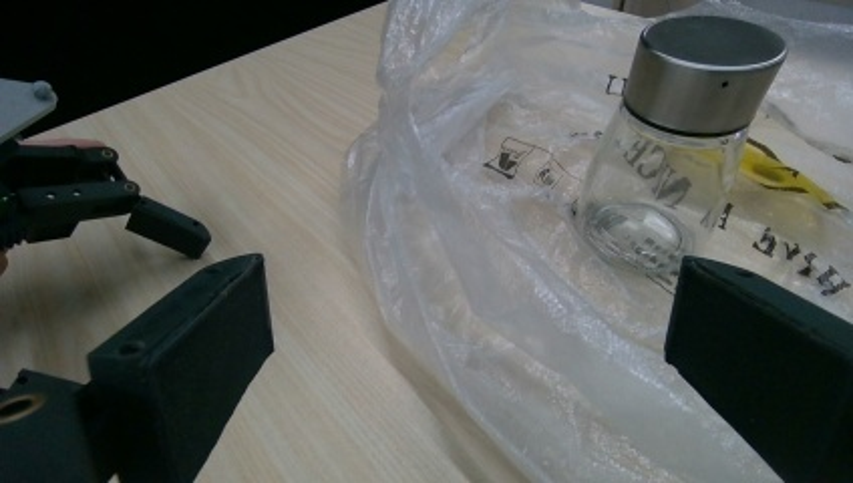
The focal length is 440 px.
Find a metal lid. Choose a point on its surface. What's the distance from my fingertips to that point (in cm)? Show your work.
Where the fingertips would meet: at (460, 266), depth: about 11.2 cm
Metal lid: at (711, 71), depth: about 15.3 cm
Forward = object depth - fingertip depth = 15.3 - 11.2 = 4.1 cm
Right of the fingertips: about 9.2 cm
Down from the fingertips: about -6.6 cm
Distance = sqrt(forward^2 + right^2 + down^2) = sqrt(4.1^2 + 9.2^2 + (-6.6)^2) = 12.0 cm
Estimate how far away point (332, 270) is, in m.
0.24
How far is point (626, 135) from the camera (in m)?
0.19
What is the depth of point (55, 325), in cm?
23.1
